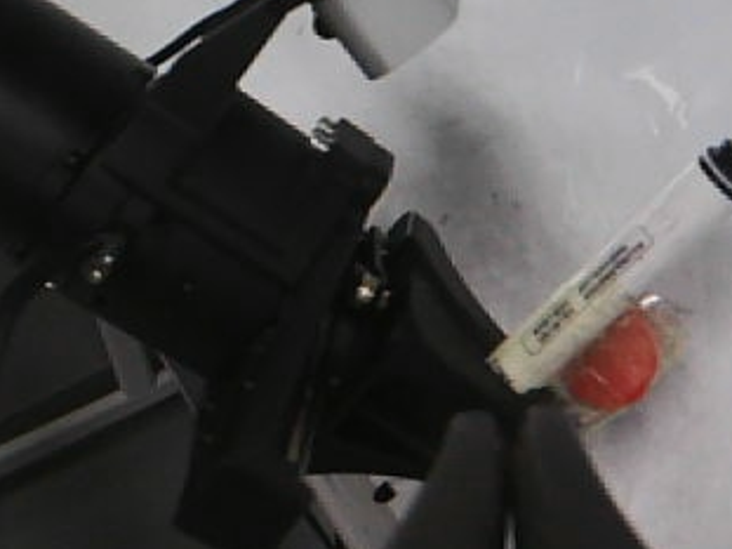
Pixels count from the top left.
estimated 3D distance, the surface at column 196, row 1 to the surface at column 599, row 321 (cm): 28
depth to the surface at column 140, row 24 (cm): 52
the surface at column 530, row 281 distance to camera (cm): 35
Euclidean the surface at column 114, row 168–the surface at column 140, row 24 (cm): 29
distance from camera to the surface at column 599, row 321 (cm): 28
